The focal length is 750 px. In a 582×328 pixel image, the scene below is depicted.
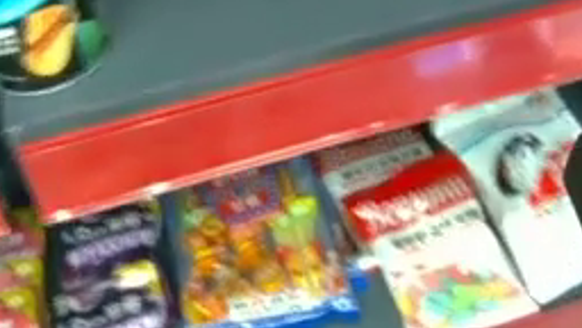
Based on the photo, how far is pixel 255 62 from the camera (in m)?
0.348

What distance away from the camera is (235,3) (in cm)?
37.6

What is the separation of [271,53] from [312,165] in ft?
1.477

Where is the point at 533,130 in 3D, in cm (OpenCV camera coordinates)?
(24.2, -3.2, 77.8)

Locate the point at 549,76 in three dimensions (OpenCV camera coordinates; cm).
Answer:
(12.5, -4.2, 37.7)

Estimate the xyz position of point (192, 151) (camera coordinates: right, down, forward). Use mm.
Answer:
(-47, -5, 349)

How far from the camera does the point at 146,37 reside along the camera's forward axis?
36.4 cm

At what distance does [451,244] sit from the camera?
72.6 cm

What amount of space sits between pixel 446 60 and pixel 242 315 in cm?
39.7

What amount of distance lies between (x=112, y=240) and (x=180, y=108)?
0.448 m

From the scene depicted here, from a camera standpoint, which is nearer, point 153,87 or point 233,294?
point 153,87

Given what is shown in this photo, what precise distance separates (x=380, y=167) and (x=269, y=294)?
0.592ft

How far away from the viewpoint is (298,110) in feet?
1.160

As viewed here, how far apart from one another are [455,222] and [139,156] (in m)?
0.451

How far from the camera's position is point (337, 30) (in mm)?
358

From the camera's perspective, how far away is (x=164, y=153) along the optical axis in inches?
13.63

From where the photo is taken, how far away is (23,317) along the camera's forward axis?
68.5cm

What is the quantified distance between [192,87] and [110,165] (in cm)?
5.2

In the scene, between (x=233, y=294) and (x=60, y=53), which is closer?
(x=60, y=53)

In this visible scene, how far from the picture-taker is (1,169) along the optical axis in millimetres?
335

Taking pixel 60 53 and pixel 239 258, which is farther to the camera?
pixel 239 258
